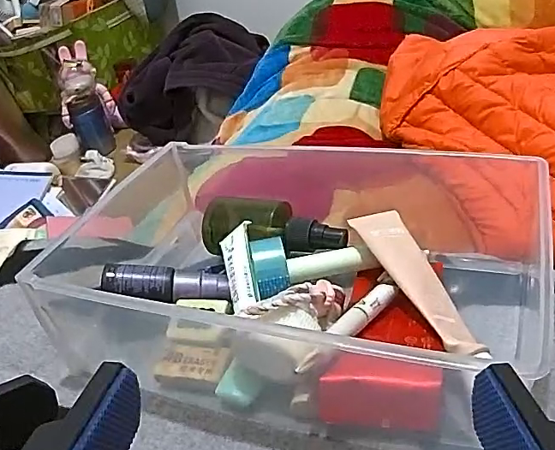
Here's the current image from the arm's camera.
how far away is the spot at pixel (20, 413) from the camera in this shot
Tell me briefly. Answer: Roughly 12.0 cm.
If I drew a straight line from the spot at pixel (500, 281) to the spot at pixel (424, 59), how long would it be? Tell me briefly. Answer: Around 44.5 cm, point to point.
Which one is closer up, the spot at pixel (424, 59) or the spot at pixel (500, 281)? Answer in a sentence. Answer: The spot at pixel (500, 281) is nearer.
